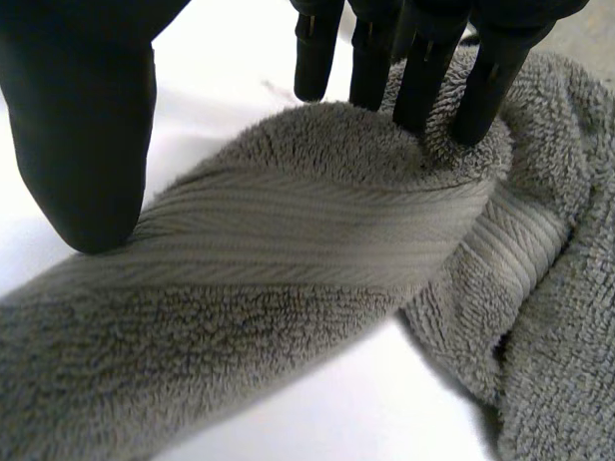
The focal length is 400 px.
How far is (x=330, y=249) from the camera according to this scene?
0.14 metres

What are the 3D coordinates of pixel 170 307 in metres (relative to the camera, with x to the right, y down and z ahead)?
(-0.044, 0.025, 0.125)

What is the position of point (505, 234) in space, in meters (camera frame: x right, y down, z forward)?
(0.081, 0.002, 0.161)

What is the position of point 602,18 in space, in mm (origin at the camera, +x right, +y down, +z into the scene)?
(514, -370, 679)

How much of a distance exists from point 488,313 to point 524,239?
0.110 ft

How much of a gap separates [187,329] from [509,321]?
127 millimetres

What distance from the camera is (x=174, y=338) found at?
12.4 centimetres

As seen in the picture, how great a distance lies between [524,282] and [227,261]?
0.393 feet

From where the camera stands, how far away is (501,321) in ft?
0.53

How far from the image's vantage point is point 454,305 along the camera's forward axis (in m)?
0.17

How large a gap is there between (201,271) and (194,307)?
1.2 cm

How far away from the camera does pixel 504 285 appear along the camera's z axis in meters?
0.16

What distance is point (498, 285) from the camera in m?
0.16

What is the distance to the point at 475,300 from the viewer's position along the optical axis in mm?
163

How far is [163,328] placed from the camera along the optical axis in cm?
12.4

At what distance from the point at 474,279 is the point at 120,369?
0.14 m

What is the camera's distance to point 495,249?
0.16 meters
